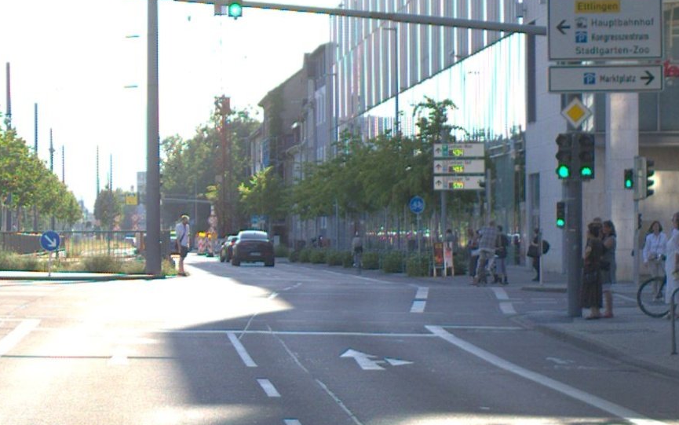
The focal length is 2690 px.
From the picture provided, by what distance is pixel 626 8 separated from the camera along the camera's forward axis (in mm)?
48145

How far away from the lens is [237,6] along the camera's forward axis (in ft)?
157

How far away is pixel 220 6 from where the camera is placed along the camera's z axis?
157 ft

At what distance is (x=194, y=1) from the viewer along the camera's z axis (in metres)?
47.9

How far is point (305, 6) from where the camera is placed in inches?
1896
